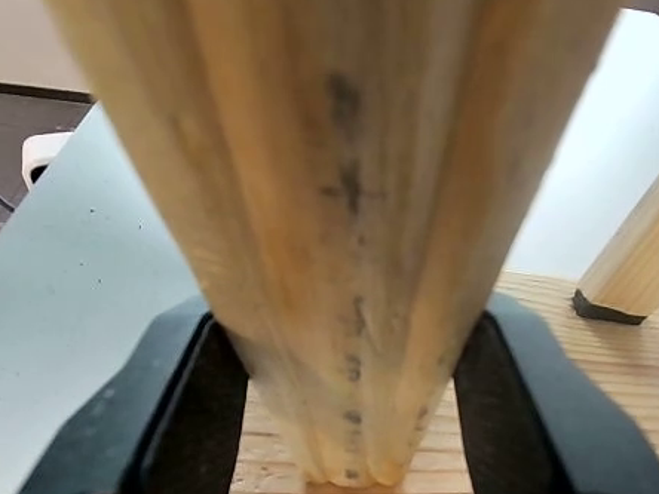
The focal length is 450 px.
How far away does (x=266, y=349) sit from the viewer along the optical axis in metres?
0.075

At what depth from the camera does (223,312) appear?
0.071 metres

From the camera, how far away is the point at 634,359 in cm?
19.0

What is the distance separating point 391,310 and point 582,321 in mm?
184

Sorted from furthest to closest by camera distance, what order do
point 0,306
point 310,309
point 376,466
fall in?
point 0,306, point 376,466, point 310,309

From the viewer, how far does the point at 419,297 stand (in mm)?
61

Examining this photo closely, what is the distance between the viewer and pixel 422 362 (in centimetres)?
7.3

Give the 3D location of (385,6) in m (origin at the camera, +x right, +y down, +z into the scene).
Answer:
(0.005, -0.020, 0.038)

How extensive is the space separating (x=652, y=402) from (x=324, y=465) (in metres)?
0.145

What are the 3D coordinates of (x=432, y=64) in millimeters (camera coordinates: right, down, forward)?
(9, -17, 41)

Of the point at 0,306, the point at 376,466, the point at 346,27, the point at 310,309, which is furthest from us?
the point at 0,306

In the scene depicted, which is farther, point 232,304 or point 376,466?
point 376,466

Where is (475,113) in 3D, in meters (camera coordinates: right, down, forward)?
(0.015, -0.014, 0.045)

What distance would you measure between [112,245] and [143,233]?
0.016m

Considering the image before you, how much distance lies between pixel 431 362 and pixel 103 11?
0.208 feet

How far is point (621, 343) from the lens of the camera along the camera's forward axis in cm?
19.6

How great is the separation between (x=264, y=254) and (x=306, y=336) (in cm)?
1.7

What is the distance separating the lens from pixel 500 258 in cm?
6.1

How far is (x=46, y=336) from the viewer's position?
8.29 inches

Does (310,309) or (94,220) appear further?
(94,220)

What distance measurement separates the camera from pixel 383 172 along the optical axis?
1.93 inches

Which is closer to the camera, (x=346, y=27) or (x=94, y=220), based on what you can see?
(x=346, y=27)

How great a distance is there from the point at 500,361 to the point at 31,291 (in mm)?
234
